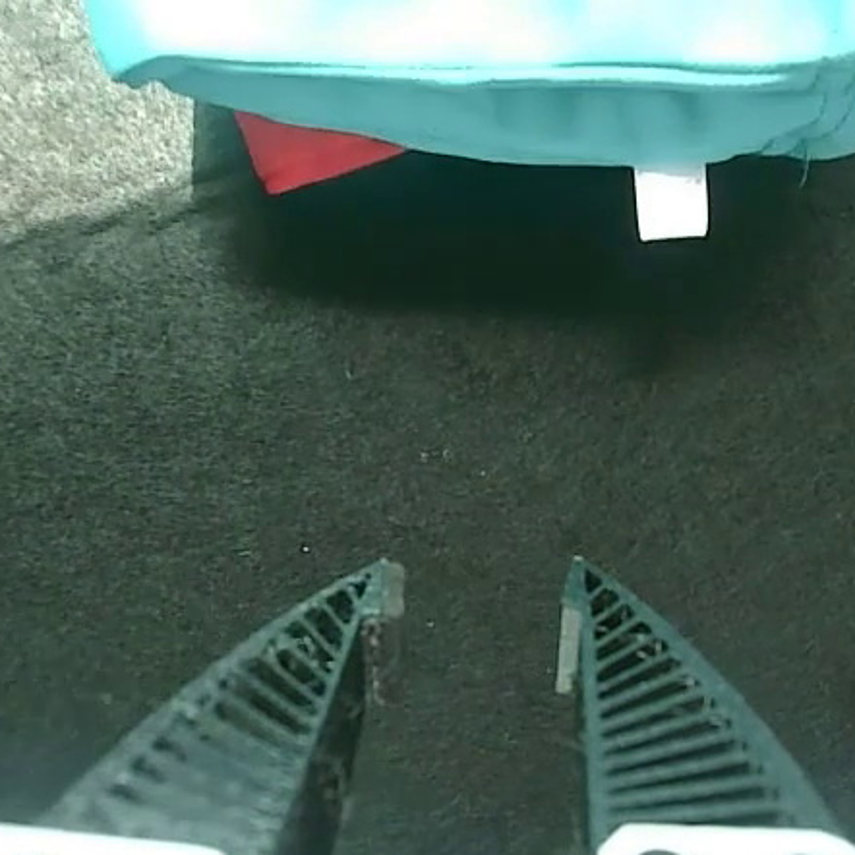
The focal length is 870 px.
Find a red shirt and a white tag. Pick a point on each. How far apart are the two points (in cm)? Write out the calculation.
Red shirt: pixel (302, 146), depth: about 17.8 cm
White tag: pixel (670, 198), depth: about 18.1 cm
Offset in the image plane: about 7.6 cm
Depth offset = 18.1 - 17.8 = 0.3 cm
Total distance = sqrt(offset in the image plane^2 + depth offset^2) = sqrt(7.6^2 + 0.3^2) = 7.6 cm
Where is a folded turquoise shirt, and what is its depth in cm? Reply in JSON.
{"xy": [513, 49], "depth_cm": 15.7}
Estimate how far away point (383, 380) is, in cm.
22.5
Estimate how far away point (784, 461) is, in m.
0.234
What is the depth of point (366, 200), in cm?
22.3
